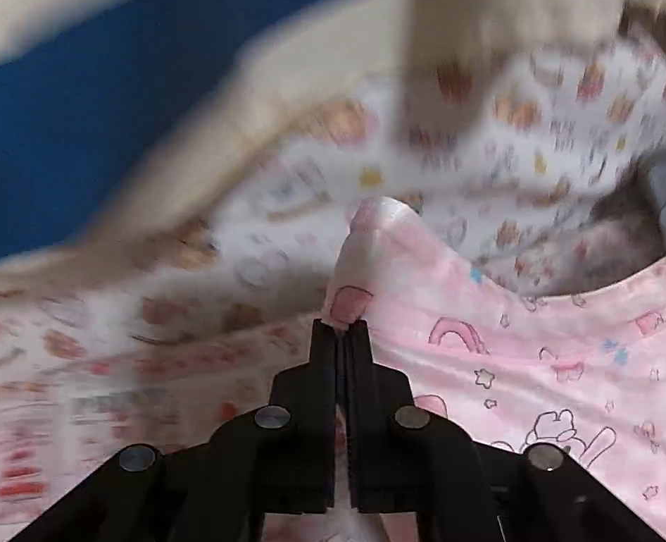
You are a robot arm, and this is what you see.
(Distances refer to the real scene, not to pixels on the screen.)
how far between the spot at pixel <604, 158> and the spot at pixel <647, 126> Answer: 0.066 metres
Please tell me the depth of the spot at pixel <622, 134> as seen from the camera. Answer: 0.310 metres
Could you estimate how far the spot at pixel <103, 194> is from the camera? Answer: 0.122 metres
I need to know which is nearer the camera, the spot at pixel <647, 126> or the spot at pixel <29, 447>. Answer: the spot at pixel <29, 447>
